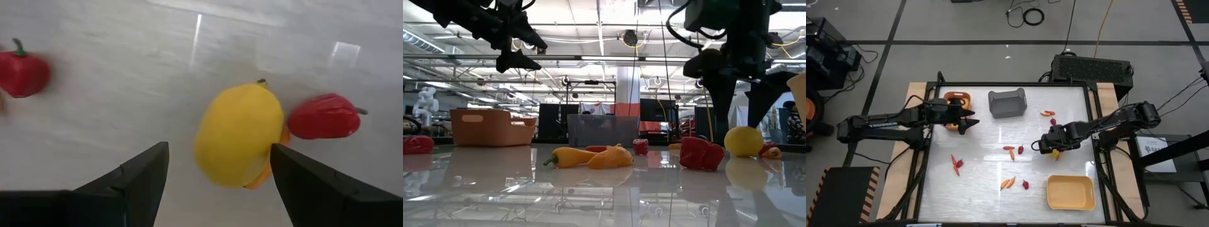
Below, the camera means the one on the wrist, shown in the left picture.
offset from gripper axis to the red berry @ <323, 118>:
Right: 3 inches and up: 0 inches.
the red berry @ <323, 118> depth along approach from the gripper tips:
1 inch.
